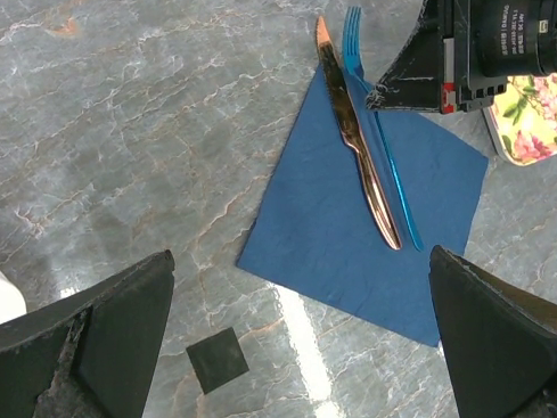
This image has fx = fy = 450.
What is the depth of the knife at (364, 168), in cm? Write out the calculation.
Actual size ≈ 20.3 cm
Edge pixels: (316, 30), (392, 248)
Apparent size = sqrt((392 - 316)^2 + (248 - 30)^2) = 231 px
Depth = focal length * actual size / apparent size = 450 * 20.3 / 231 = 39.5 cm
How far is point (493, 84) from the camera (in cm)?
31.8
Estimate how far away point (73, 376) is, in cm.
8.5
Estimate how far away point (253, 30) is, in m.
0.372
